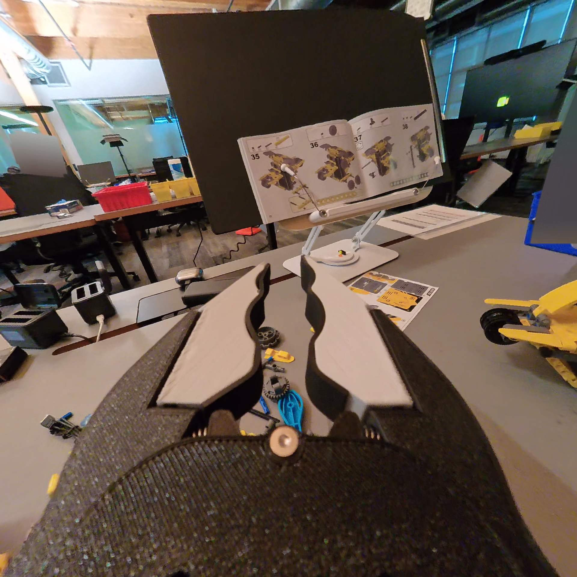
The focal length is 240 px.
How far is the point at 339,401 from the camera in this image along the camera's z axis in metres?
0.068

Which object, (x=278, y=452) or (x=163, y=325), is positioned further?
(x=163, y=325)

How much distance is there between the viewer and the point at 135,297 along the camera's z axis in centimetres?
51.0

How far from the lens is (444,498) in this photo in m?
0.044

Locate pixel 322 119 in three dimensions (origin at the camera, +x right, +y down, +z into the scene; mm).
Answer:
(52, -265, 379)

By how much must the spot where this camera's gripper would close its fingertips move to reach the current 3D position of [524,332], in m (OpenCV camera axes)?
(0.207, 0.053, 0.060)

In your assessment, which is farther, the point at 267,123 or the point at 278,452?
the point at 267,123

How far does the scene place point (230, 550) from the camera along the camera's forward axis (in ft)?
0.127

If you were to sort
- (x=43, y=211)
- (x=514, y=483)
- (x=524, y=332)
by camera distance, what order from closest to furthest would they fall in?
1. (x=514, y=483)
2. (x=524, y=332)
3. (x=43, y=211)

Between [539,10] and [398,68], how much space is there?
7026 millimetres

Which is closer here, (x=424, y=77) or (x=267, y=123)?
(x=267, y=123)

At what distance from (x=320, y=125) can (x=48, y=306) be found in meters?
0.541

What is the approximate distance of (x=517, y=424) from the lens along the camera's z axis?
21.5 cm

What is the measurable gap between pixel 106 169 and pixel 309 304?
14.713 feet

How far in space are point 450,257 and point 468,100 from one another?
6.116 metres

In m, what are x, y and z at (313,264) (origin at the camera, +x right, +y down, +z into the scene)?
(0.013, -0.012, 0.127)

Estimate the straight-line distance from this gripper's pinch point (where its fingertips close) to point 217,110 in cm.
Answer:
31.4

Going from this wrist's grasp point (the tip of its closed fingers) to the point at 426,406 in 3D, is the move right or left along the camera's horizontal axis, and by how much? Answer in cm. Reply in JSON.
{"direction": "right", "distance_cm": 3.6}

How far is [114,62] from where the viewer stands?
4.908m

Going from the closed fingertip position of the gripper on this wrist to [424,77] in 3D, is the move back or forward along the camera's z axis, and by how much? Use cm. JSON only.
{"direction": "forward", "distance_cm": 28.5}

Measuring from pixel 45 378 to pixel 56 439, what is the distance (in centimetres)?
12.6

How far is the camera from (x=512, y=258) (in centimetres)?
46.5

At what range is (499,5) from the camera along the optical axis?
4.267 m

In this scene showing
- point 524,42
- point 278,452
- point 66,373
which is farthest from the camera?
point 524,42

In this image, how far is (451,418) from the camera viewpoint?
2.38 inches

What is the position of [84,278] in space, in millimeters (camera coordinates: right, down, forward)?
(-1797, -91, 2134)

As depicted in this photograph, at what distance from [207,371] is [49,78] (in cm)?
754.1
